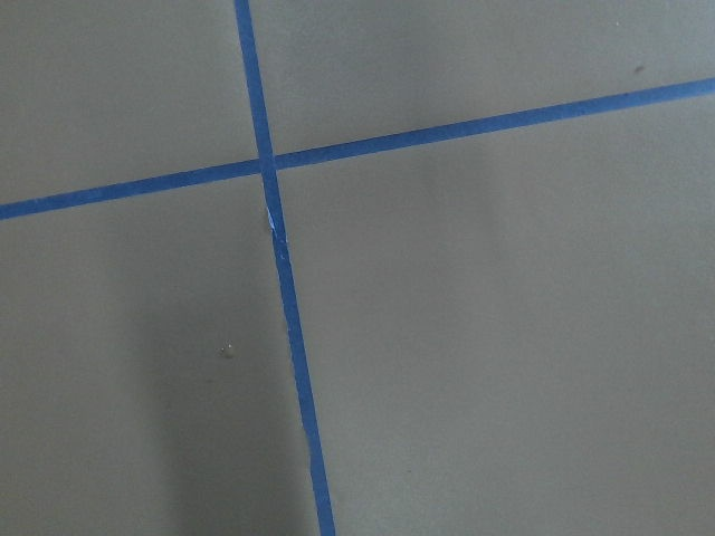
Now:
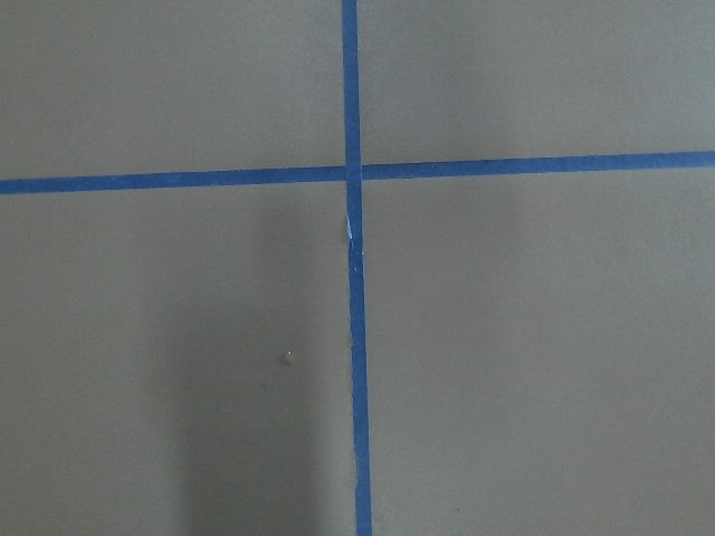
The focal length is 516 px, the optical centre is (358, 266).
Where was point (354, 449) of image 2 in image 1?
[304, 428]
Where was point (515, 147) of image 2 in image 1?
[419, 119]
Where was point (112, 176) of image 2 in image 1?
[34, 200]
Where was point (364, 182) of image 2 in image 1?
[279, 172]
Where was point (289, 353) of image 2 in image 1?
[229, 346]
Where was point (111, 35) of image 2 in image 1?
[13, 62]
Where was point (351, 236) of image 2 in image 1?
[273, 226]
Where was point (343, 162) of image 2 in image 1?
[256, 155]
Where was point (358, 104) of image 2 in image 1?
[262, 97]
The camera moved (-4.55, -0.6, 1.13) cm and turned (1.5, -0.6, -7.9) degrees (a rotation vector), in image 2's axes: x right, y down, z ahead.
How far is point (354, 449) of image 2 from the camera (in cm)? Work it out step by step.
Match in image 1: (304, 428)
Lens distortion: small
Without the rotation = (304, 428) rotated by (-1.5, 0.6, 7.9) degrees = (286, 434)
Disparity in x = 286 - 354 = -68 px
Pixels from centre = 286 - 358 = -72 px
Depth = (focal length * move right - pixels from centre * move ahead) / disparity = (516 * (-4.55) - (-72) * 1.13) / (-68) = (-2347.8 - (-81.36)) / (-68) = -2266.44 / (-68) = 33.3 cm
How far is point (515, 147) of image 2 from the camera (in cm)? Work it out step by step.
Match in image 1: (419, 119)
Lens distortion: small
Without the rotation = (419, 119) rotated by (-1.5, 0.6, 7.9) degrees = (443, 143)
Disparity in x = 443 - 515 = -72 px
Pixels from centre = 443 - 358 = 85 px
Depth = (focal length * move right - pixels from centre * move ahead) / disparity = (516 * (-4.55) - 85 * 1.13) / (-72) = (-2347.8 - 96.05) / (-72) = -2443.85 / (-72) = 33.9 cm
